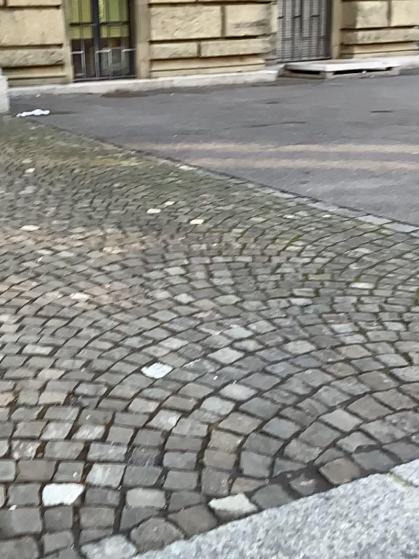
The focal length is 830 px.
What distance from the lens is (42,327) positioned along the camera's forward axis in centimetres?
293

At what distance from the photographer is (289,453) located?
2153 mm

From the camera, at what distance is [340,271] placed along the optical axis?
353 cm

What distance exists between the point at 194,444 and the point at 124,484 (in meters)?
0.25

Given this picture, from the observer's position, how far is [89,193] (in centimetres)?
489

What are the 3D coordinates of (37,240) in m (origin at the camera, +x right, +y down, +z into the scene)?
(-0.83, -0.19, 3.98)

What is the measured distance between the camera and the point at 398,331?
2.91 metres

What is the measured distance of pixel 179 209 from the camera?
456 centimetres

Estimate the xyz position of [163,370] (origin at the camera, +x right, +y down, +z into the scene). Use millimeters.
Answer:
(-144, 284, 2607)

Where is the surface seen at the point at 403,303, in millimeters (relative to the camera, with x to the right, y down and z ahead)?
(720, 89, 3166)

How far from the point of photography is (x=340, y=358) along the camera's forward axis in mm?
2697

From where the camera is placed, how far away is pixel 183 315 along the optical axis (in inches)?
120

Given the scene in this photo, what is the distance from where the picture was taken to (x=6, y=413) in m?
2.32
